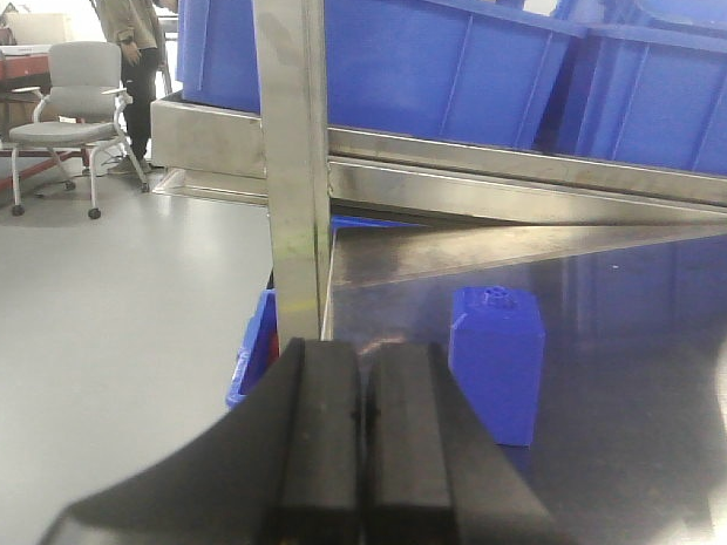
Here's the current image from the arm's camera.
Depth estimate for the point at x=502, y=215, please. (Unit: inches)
That's 25.1 inches.
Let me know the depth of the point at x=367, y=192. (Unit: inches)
Close to 24.5 inches.
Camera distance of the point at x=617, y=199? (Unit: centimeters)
Estimated at 64.5 centimeters.
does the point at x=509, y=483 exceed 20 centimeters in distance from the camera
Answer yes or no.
no
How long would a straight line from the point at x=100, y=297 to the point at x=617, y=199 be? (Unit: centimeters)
Somewhere around 194.8 centimeters.
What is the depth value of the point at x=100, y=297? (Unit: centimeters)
The point at x=100, y=297 sits about 213.2 centimeters away.
